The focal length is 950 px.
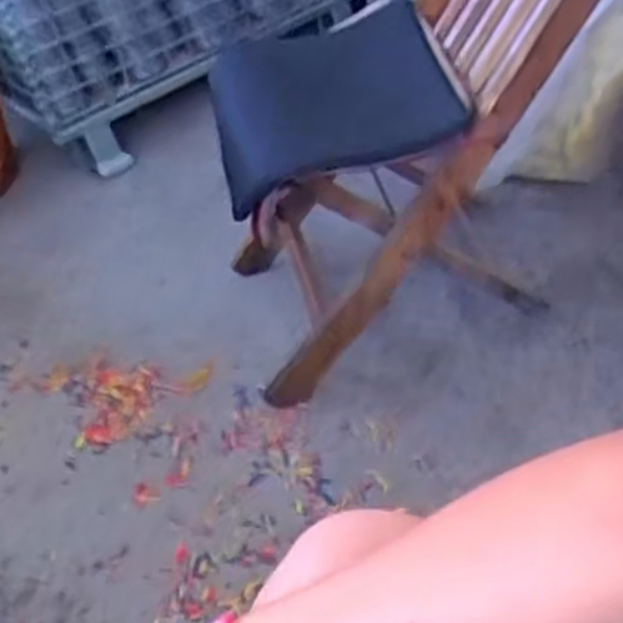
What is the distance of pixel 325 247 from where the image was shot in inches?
59.35

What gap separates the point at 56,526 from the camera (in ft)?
3.990

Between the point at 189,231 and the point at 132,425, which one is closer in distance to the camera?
the point at 132,425

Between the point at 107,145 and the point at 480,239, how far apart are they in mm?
723

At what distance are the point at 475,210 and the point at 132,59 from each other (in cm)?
68.1

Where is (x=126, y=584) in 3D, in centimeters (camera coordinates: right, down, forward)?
(-21.4, 31.7, 114.5)

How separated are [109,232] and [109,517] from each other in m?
0.581

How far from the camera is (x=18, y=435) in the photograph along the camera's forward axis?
4.378 ft

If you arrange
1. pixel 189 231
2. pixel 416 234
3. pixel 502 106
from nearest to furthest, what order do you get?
pixel 502 106, pixel 416 234, pixel 189 231

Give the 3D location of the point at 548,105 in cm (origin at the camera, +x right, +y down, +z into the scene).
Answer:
(35.0, -30.4, 137.6)

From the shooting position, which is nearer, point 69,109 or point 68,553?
point 68,553

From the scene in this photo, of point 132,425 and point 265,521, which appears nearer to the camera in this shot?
point 265,521

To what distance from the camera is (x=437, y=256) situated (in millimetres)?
1210

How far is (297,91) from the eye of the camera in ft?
4.224

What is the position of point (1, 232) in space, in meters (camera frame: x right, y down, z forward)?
(-0.534, -0.137, 1.678)

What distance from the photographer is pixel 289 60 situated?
1244 millimetres

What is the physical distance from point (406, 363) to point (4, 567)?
0.581 m

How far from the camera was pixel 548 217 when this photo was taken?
1.424 m

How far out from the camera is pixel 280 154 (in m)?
1.302

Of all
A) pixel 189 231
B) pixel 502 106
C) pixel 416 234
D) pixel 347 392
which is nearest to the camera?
pixel 502 106

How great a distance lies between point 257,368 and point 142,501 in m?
0.234

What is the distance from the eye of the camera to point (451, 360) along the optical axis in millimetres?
1349

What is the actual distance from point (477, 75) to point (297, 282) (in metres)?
0.393
